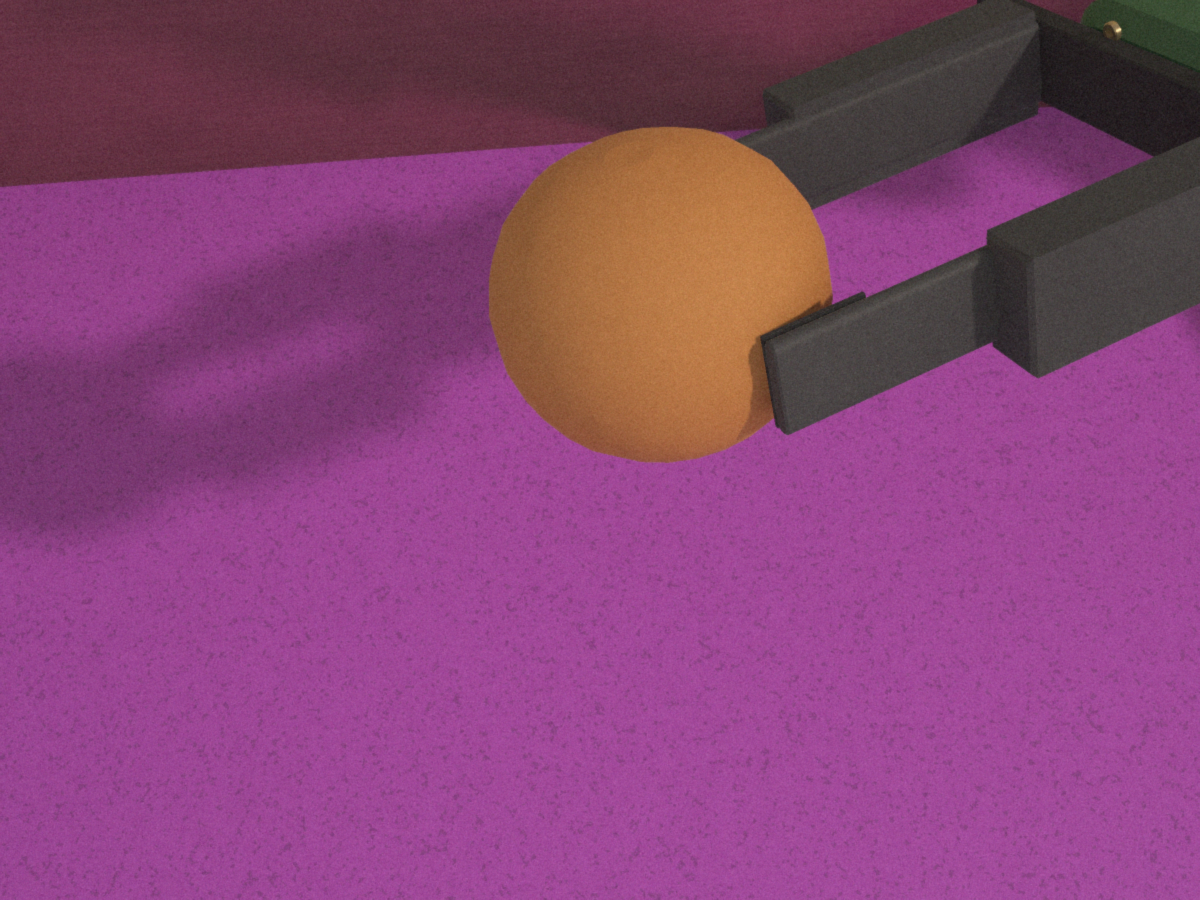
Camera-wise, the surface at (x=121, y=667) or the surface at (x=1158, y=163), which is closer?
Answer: The surface at (x=1158, y=163).
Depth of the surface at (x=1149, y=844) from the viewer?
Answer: 50.0 centimetres.
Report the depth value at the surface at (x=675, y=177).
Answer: 28.1 centimetres.
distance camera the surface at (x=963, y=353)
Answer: 29.5 centimetres.
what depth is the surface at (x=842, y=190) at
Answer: 36.1 centimetres.
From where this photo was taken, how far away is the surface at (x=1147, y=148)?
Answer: 34.1 centimetres.
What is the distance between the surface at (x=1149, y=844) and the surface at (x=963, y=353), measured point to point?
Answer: 27.8 centimetres.
